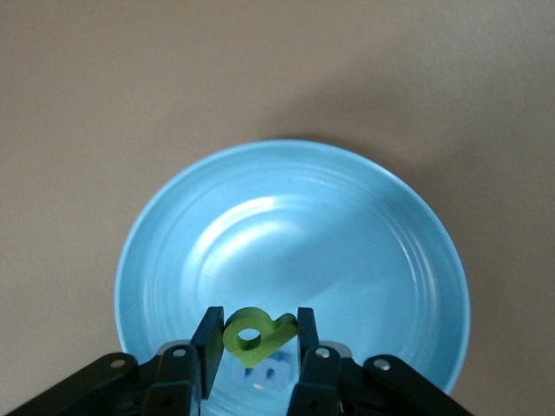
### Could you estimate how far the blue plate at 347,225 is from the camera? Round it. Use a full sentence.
The blue plate at 347,225 appears at a camera distance of 20 cm.

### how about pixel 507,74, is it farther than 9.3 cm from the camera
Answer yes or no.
Yes.

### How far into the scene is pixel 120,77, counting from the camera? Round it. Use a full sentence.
Pixel 120,77 has a depth from the camera of 21 cm.

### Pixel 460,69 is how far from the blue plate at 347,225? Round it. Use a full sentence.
The vector from the blue plate at 347,225 to pixel 460,69 has a length of 11 cm.

